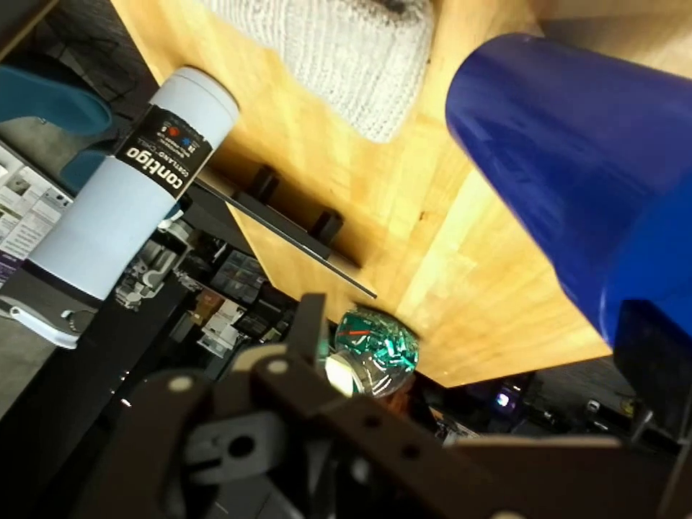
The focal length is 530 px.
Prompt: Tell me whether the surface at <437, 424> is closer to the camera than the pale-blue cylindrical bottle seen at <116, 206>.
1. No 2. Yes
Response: 1

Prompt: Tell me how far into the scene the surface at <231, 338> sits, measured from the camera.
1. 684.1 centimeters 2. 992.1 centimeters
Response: 1

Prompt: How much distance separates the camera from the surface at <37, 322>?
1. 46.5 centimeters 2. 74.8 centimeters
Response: 1

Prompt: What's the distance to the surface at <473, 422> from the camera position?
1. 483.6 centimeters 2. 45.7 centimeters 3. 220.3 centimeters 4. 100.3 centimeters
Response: 1

